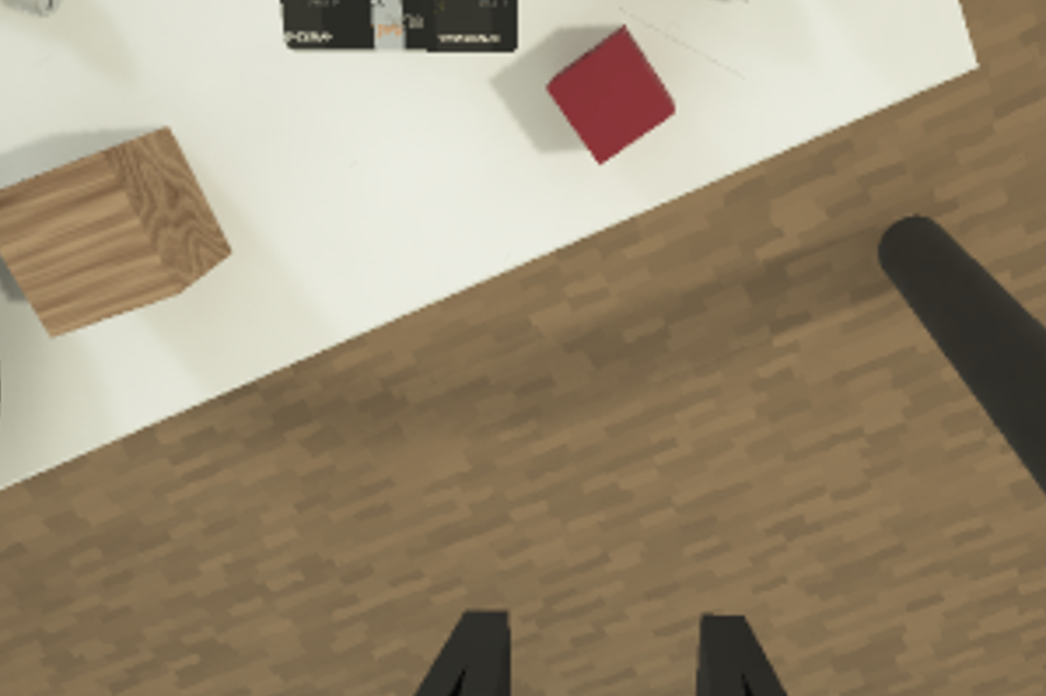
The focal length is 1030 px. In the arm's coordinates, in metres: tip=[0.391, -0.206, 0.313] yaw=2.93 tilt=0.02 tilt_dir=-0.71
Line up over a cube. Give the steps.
Cube: pixel (610, 96)
Where the gripper would land: (633, 134)
Offset right in the picture ≈ -0.008 m
Offset up in the picture ≈ 0.013 m
Picture right, in the arm's axes = (cos(yaw), sin(yaw)) = (cos(2.93), sin(2.93)) = (-0.978, 0.210)
Picture up, in the arm's axes = (-sin(yaw), cos(yaw)) = (-0.210, -0.978)
Move = offset right · picture right + offset up · picture up = -0.008 · (-0.978, 0.210) + 0.013 · (-0.210, -0.978) = (0.005, -0.014) m
Target = tip + move = (0.391, -0.206) + (0.005, -0.014) = (0.396, -0.220) m
Distance to move = √(0.005² + (-0.014)²) = 0.015 m
Lined up before moving (within 0.02 m)? 0.015 < 0.02, so yes
